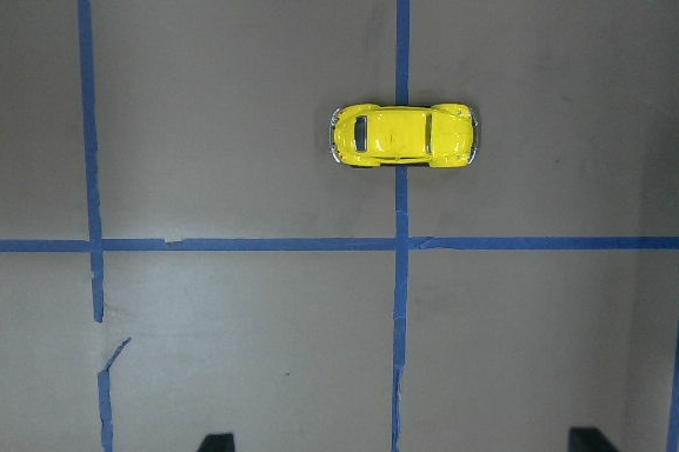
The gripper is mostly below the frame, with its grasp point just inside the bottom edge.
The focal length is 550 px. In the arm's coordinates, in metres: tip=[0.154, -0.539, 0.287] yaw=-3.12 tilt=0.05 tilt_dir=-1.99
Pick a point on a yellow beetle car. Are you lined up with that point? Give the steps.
Yellow beetle car: pixel (370, 133)
Going straight down, the gripper lands at: (366, 290)
Gap right in the picture ≈ 0.003 m
Gap up in the picture ≈ 0.123 m
Picture right, in the arm's axes = (cos(yaw), sin(yaw)) = (cos(-3.12), sin(-3.12)) = (-1.000, -0.022)
Picture up, in the arm's axes = (-sin(yaw), cos(yaw)) = (0.022, -1.000)
Move = gap right * picture right + gap up * picture up = 0.003 * (-1.000, -0.022) + 0.123 * (0.022, -1.000) = (0.000, -0.123) m
Goal = tip + move = (0.154, -0.539) + (0.000, -0.123) = (0.154, -0.662) m
Distance to move = sqrt(0.000^2 + (-0.123)^2) = 0.123 m
Lined up (within 0.02 m)? 0.123 >= 0.02, so no
